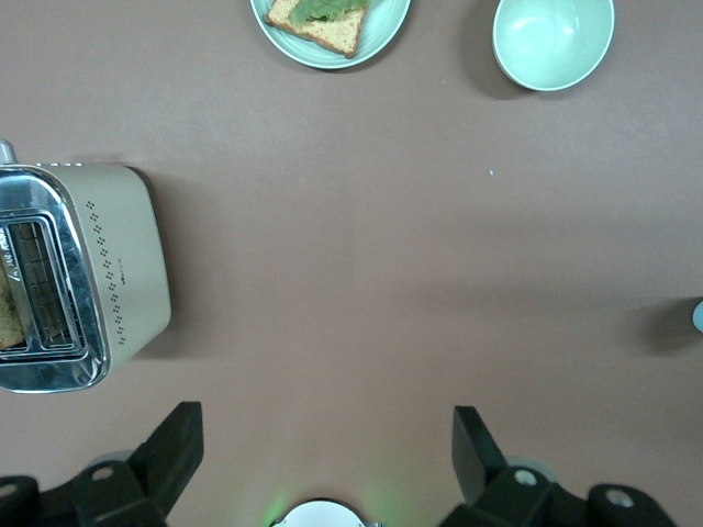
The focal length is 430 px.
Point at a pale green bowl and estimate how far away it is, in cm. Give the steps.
Position in the image: (550, 43)
Opposite edges: (493, 45), (609, 45)
Size in the image = 609 - 493 = 116 px
Real size ≈ 12.8 cm
Depth = focal length · real size / size in the image = 430 · 12.8 / 116 = 47.4 cm
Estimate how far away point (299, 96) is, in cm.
55.8
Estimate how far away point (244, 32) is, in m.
0.54
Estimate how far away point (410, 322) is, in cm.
63.0
